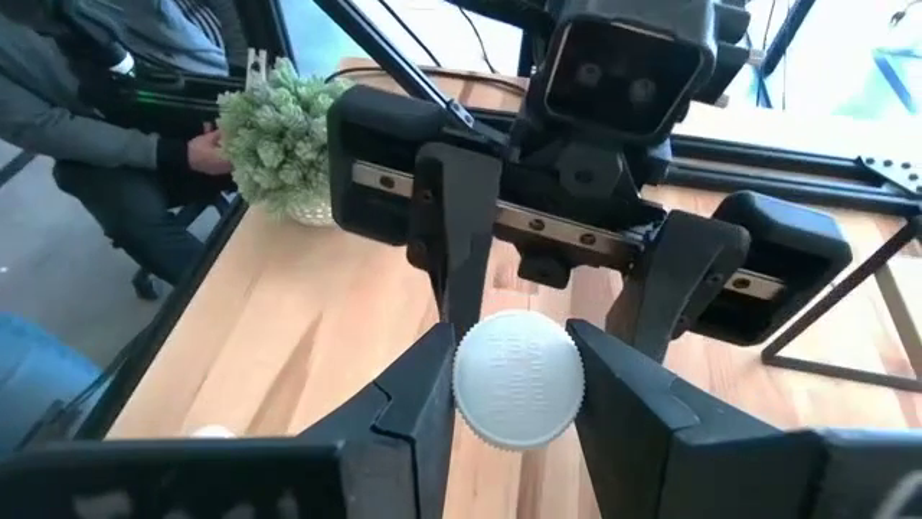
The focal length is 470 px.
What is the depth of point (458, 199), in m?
0.15
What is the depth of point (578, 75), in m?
0.15
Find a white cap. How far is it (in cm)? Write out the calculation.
Position in the image: (516, 376)
Edge pixels: (518, 310), (518, 449)
Size in the image = 449 − 310 = 139 px
Physical size ≈ 2.6 cm
Depth = focal length × physical size / size in the image = 470 × 2.6 / 139 = 8.8 cm
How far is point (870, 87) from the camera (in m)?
2.27
